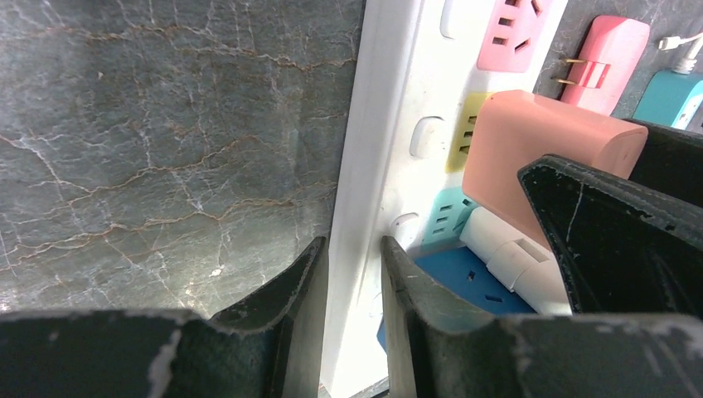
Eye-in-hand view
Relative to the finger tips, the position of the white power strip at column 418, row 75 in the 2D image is higher.
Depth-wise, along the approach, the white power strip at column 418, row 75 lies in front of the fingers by 2.4 cm.
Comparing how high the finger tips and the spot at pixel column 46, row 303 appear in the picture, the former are higher.
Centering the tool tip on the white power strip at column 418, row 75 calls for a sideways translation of 2.2 cm right.
